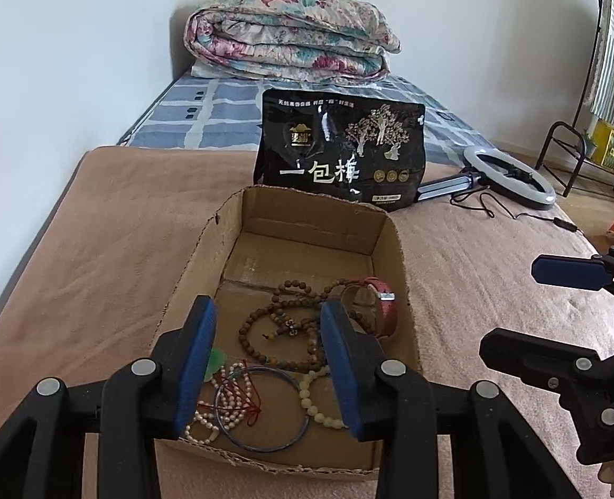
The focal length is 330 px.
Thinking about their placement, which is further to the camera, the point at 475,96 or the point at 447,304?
the point at 475,96

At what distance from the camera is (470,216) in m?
0.482

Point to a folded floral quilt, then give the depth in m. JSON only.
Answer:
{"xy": [291, 35], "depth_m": 0.891}

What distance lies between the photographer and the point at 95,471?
0.155 m

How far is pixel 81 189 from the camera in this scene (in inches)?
14.40

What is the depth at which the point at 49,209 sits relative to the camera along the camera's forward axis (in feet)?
1.092

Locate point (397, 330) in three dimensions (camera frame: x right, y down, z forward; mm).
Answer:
(72, 64, 247)

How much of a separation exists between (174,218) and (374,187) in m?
0.261

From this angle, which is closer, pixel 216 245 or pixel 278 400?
pixel 278 400

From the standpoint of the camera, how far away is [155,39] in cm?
67.0

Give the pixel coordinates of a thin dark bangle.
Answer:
[265, 408]

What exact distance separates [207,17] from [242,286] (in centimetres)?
90.2

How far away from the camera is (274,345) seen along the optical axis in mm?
263

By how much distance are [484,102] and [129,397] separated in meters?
2.109

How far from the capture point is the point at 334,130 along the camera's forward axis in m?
0.383

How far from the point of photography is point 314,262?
345 millimetres

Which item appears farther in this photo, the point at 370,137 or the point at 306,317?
the point at 370,137

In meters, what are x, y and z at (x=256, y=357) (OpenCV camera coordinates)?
(-0.039, 0.087, 0.250)

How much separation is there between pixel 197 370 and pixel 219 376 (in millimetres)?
159

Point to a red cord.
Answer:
(244, 392)
